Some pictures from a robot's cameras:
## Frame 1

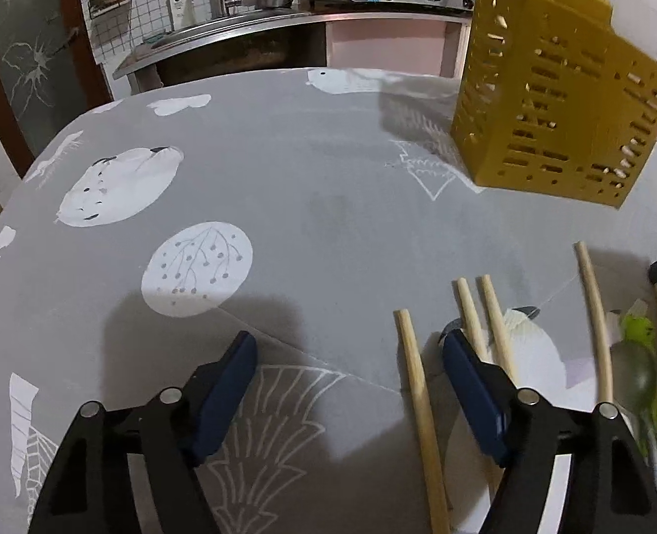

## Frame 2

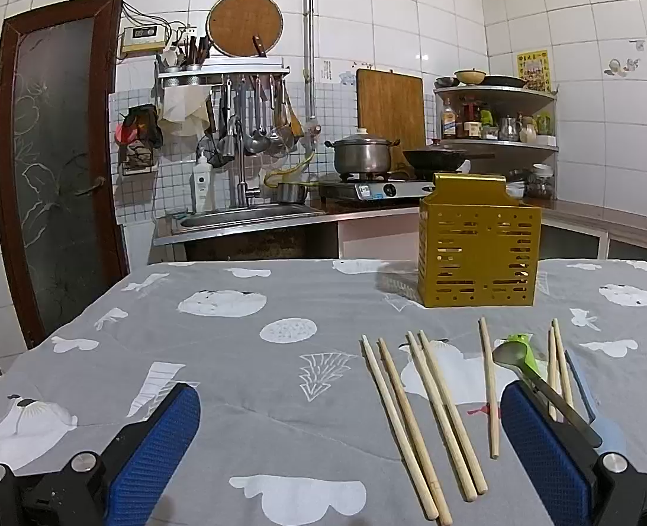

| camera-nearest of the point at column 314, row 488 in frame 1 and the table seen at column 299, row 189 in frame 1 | point at column 314, row 488 in frame 1 |
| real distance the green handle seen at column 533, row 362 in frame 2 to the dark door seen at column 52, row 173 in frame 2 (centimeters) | 180.4 |
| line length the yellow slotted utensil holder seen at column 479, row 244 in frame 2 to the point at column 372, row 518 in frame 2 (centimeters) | 34.5 |
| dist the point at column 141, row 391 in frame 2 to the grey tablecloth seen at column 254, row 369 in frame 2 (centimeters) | 10.6 |
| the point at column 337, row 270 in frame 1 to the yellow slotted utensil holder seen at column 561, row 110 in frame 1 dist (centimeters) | 16.1 |
